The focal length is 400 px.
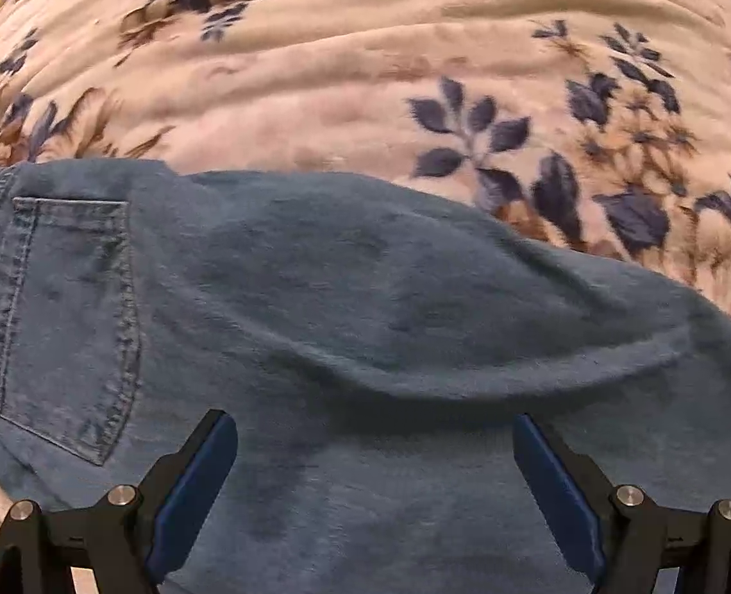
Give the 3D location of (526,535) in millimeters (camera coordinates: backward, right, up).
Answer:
(-127, 65, -96)

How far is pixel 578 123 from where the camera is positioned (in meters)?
0.19

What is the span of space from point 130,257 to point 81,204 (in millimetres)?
53

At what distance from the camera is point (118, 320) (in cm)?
15.6

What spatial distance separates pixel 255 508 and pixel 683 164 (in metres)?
0.31

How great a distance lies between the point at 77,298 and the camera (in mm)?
161

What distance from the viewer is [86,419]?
0.495 ft

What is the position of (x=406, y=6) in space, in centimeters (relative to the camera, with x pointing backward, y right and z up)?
(-20.2, 2.5, 18.9)

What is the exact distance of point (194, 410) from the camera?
14.8cm

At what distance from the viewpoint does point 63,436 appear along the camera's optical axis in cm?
15.0

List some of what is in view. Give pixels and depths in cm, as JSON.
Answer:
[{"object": "floral blanket", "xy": [370, 29], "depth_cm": 19.7}]

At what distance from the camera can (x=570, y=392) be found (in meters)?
0.14

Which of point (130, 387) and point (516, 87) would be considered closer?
point (130, 387)

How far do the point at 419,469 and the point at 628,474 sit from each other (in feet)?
0.32

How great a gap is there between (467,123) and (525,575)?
21.7cm

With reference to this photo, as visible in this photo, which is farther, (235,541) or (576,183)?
(576,183)

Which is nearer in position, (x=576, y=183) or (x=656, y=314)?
(x=656, y=314)

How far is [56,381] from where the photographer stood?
15.6cm
